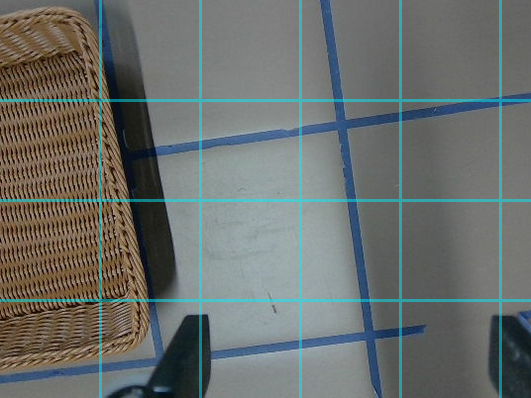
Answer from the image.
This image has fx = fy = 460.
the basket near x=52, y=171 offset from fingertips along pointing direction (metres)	0.338
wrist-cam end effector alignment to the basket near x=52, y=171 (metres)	0.293 left, 0.011 up
